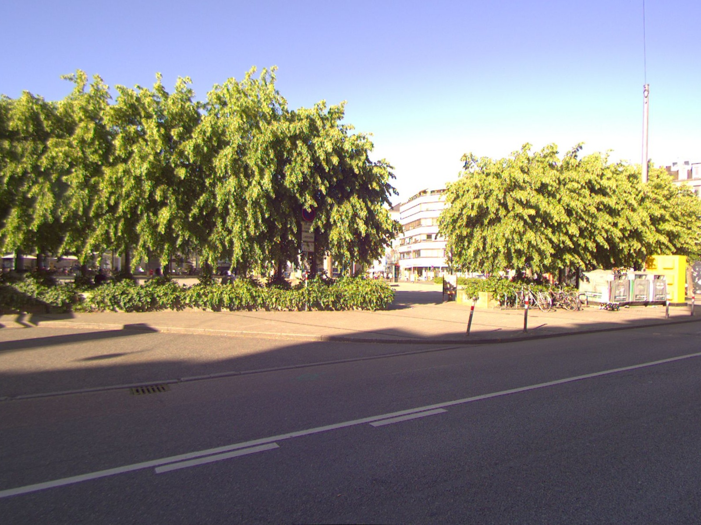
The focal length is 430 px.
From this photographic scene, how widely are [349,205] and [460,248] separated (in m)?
6.38

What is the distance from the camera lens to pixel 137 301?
13941mm

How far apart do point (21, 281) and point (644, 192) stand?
26498 millimetres

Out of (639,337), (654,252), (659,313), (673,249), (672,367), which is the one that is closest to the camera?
(672,367)

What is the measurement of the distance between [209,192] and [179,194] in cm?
94

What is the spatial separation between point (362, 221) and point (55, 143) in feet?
32.5

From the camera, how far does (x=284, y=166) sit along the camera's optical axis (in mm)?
14116

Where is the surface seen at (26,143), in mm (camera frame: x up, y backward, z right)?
(3378, -12747, -9601)

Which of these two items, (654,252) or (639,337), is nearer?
(639,337)

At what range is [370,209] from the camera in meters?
16.4

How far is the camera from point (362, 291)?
625 inches

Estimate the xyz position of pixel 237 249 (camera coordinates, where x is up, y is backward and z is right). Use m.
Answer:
(0.39, -13.44, -3.53)

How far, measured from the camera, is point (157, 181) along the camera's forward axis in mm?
13566

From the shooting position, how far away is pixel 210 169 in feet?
45.5

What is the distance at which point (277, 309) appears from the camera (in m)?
14.6

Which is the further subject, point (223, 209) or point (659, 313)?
point (659, 313)

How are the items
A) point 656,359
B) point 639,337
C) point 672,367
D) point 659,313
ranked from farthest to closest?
point 659,313
point 639,337
point 656,359
point 672,367

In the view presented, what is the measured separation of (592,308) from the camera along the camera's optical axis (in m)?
17.1

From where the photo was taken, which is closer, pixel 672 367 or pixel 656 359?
pixel 672 367

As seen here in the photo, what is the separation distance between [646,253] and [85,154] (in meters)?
25.5

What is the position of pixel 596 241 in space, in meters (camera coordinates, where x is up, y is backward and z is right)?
(0.98, -21.00, 11.91)

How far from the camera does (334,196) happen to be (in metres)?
15.3

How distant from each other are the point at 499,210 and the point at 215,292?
11712mm
